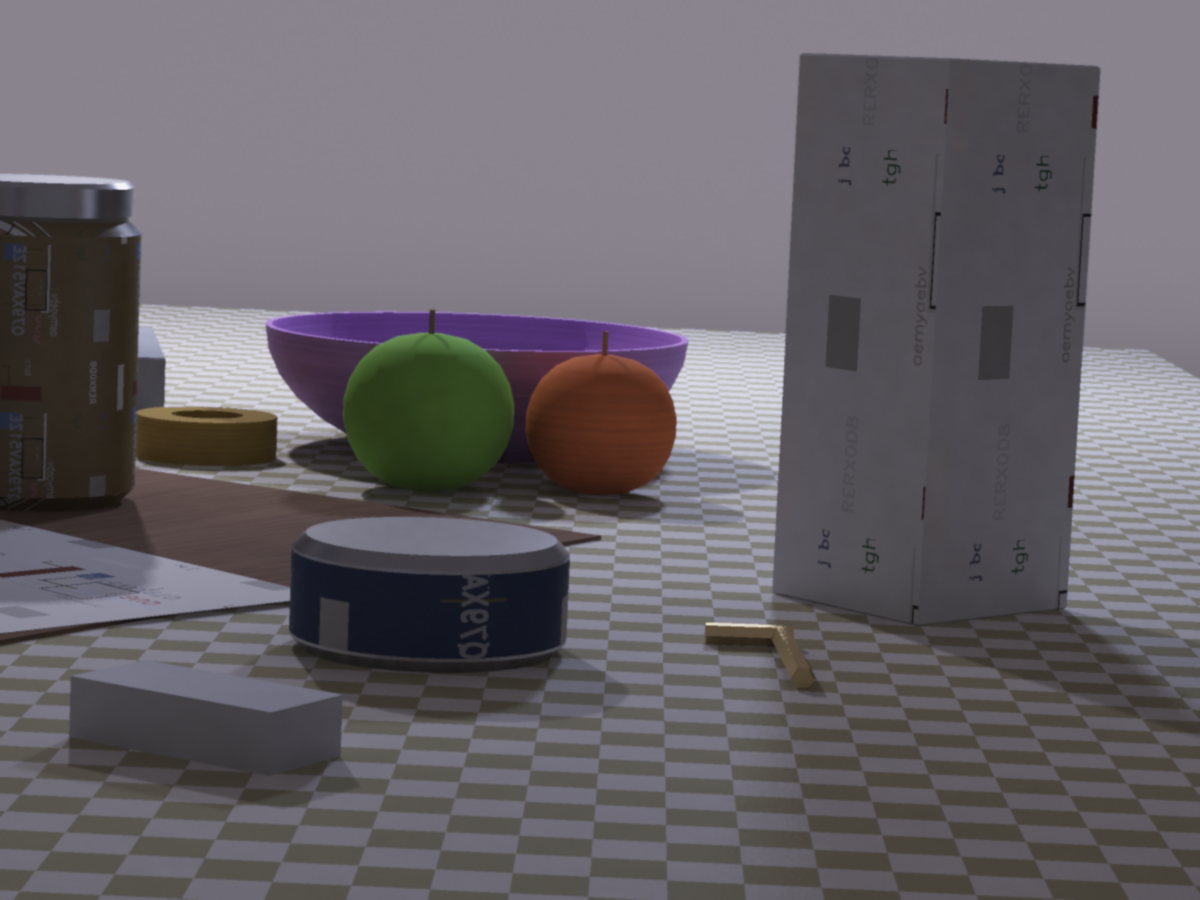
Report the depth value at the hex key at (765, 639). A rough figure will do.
987 mm
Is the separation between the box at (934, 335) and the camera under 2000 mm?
yep
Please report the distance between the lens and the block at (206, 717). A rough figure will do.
791 mm
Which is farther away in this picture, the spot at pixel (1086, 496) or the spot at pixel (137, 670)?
the spot at pixel (1086, 496)
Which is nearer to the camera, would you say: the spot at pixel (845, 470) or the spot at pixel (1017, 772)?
the spot at pixel (1017, 772)
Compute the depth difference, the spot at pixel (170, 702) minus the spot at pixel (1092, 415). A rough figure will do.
-942 mm
